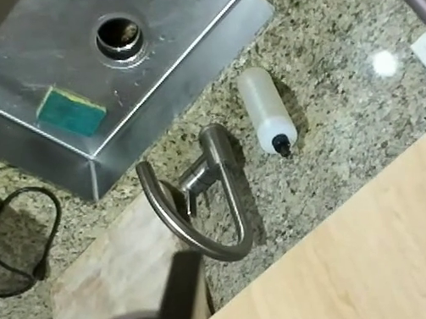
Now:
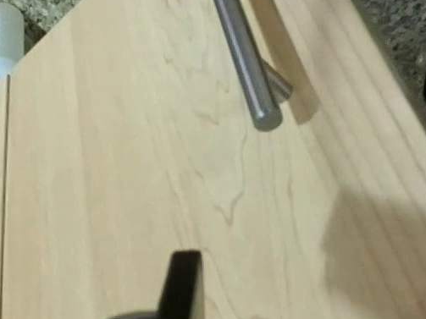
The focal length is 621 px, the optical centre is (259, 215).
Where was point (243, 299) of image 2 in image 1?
out of view
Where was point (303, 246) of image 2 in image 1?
out of view
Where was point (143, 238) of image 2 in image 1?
out of view
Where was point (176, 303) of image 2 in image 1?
on the gripper
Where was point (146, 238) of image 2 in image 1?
out of view
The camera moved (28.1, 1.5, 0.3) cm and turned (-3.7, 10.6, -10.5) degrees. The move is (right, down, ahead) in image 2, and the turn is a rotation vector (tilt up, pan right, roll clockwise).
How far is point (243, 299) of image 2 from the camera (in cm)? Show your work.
Same point in image 1: out of view, so can't triangulate
Estimated depth ≈ 25.9 cm
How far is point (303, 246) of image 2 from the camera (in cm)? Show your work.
Same point in image 1: out of view, so can't triangulate
Estimated depth ≈ 25.4 cm
